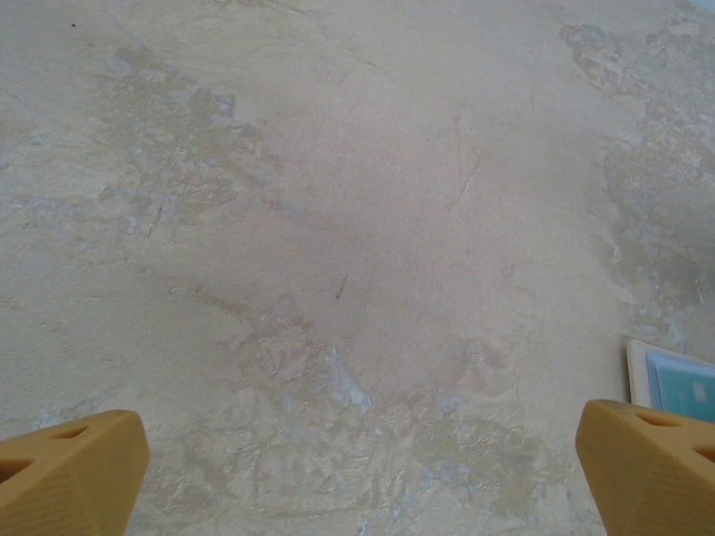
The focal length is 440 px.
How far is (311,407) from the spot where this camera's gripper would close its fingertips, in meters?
0.118

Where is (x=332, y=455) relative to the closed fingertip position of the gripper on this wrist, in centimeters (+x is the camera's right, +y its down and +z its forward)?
(-1.0, 5.3, 10.6)

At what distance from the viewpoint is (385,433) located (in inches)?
8.26

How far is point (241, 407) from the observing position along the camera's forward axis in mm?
198

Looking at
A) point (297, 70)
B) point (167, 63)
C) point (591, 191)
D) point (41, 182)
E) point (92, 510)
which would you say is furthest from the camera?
point (591, 191)

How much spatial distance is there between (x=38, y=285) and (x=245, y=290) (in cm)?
9.1

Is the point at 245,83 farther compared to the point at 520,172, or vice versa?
the point at 520,172

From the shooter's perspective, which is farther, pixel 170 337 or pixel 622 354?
pixel 622 354

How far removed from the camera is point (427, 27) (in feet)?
1.092

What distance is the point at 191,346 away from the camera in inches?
7.94

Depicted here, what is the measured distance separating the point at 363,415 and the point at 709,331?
251mm

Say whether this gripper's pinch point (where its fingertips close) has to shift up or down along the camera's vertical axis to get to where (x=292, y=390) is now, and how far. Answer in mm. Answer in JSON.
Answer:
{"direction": "down", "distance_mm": 25}

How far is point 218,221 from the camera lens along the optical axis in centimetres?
22.8

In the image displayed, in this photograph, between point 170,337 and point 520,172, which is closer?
point 170,337

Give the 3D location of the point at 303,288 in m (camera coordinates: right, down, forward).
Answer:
(-0.026, 0.012, 0.227)

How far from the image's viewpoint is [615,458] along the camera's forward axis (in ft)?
0.264

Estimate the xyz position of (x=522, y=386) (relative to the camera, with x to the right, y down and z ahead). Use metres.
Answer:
(0.093, 0.067, 0.239)

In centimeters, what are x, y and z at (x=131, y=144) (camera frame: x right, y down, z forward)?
(-11.9, -6.5, 23.1)

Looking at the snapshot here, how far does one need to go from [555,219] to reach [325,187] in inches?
6.23

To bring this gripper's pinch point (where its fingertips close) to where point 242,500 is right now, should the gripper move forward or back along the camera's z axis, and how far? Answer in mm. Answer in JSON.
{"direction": "forward", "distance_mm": 90}

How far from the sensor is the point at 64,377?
0.601ft

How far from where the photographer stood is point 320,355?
216 mm

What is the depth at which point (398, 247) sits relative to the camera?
25.1cm

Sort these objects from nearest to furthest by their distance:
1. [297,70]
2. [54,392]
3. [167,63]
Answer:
[54,392], [167,63], [297,70]

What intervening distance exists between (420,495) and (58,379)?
0.554ft

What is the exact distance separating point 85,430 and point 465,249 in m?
0.220

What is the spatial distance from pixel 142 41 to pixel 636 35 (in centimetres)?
43.3
